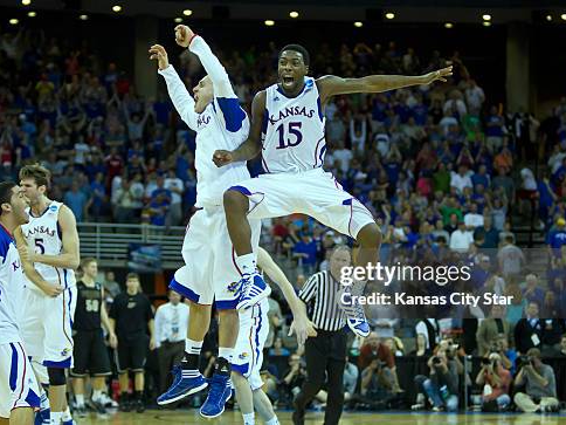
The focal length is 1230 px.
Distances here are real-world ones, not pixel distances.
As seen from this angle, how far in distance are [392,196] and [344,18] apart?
8282 millimetres

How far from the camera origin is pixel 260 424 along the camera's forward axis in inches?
646

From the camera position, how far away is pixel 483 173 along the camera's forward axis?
26578 millimetres

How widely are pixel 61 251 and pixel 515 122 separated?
61.1 feet

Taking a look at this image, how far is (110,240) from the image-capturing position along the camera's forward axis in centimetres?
2393

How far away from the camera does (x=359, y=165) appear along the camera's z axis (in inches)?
1073

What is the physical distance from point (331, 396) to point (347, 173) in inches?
555

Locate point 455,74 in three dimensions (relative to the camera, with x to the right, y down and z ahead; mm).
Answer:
(4584, -3668, 32771)

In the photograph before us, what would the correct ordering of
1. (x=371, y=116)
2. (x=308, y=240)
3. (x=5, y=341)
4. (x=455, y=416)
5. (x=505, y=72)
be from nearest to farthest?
(x=5, y=341) → (x=455, y=416) → (x=308, y=240) → (x=371, y=116) → (x=505, y=72)

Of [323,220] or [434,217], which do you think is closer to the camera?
[323,220]

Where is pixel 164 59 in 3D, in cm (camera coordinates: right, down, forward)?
(-105, -136, 1088)

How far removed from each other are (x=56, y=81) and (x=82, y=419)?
46.8 ft

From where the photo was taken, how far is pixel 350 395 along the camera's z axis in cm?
1966

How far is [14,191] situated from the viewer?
1010cm

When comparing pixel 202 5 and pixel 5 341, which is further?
pixel 202 5

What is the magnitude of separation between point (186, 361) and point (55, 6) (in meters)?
22.5

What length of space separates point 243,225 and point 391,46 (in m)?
23.7

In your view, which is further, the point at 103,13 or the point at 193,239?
the point at 103,13

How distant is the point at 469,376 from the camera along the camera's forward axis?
64.0ft

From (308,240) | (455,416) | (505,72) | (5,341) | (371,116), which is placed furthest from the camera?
(505,72)

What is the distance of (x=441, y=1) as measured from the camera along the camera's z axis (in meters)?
31.4

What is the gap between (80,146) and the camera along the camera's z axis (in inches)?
1068

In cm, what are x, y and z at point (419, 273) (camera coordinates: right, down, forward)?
(219, 98, 1984)
